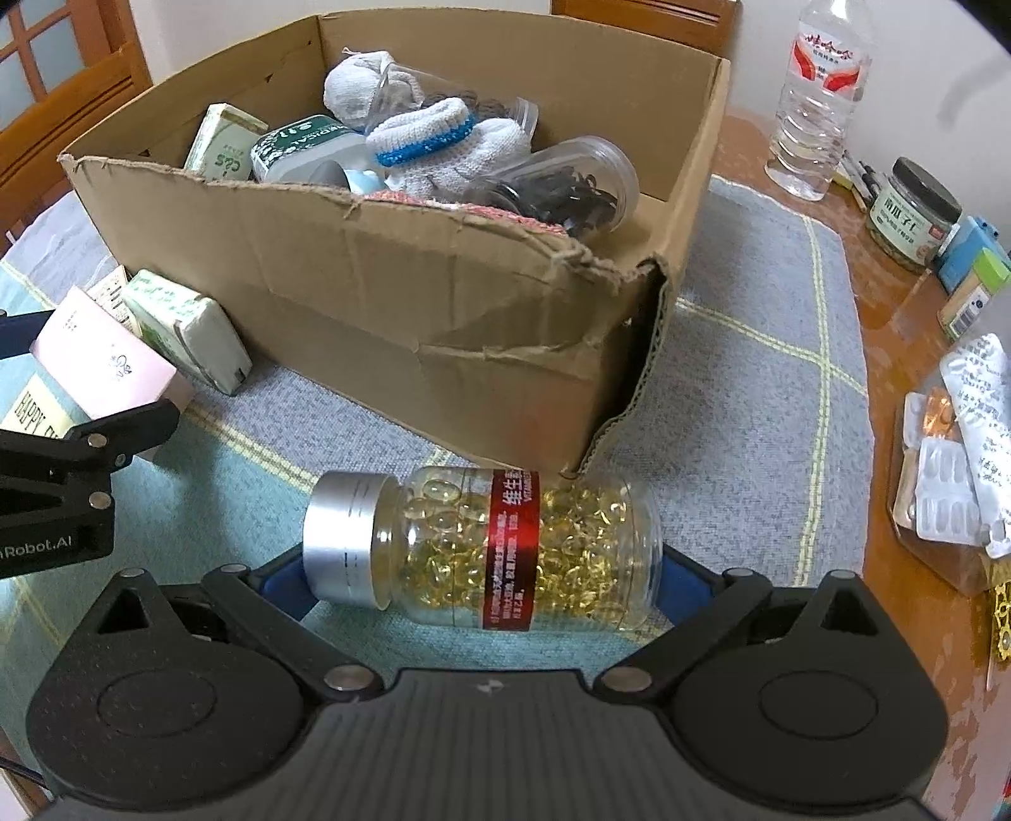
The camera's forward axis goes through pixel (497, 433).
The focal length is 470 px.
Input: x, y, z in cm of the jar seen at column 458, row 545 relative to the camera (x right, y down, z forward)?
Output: -0.7, 2.5, 10.3
